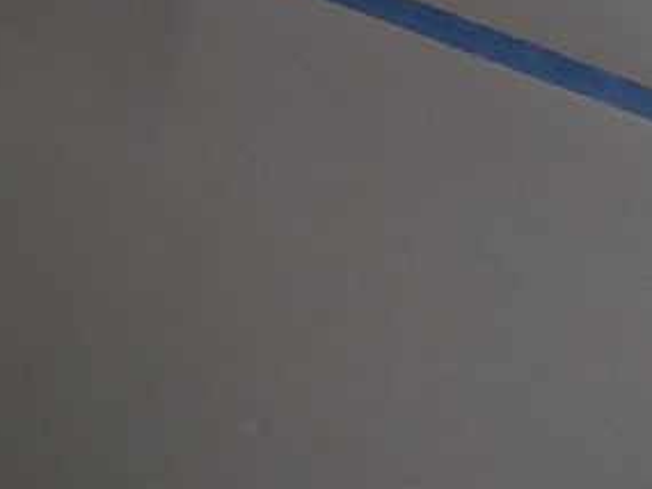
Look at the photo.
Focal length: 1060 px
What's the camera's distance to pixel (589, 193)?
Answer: about 34 centimeters
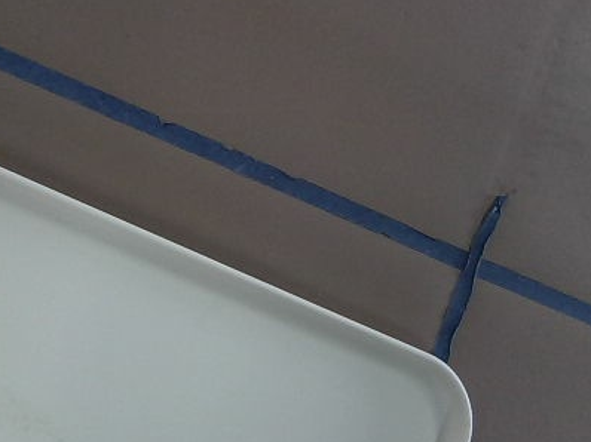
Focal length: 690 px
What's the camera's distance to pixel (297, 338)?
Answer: about 32 centimeters
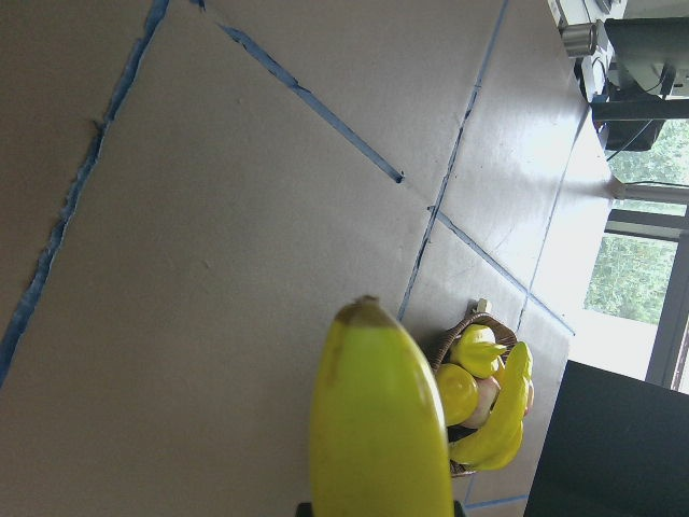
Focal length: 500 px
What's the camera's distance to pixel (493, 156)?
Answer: about 72 centimeters
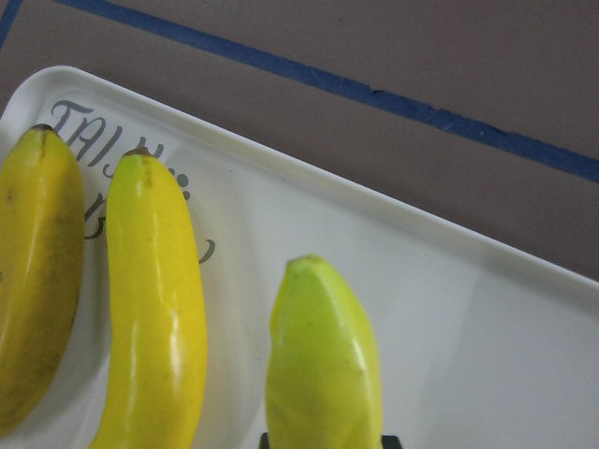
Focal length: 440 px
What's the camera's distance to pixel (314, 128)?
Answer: about 22 centimeters
